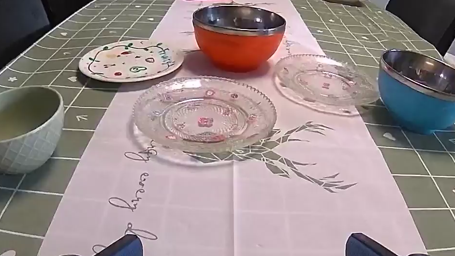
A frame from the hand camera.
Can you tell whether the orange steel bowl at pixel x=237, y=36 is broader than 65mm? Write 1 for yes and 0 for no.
1
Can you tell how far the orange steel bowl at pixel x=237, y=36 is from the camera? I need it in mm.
About 423mm from the camera.
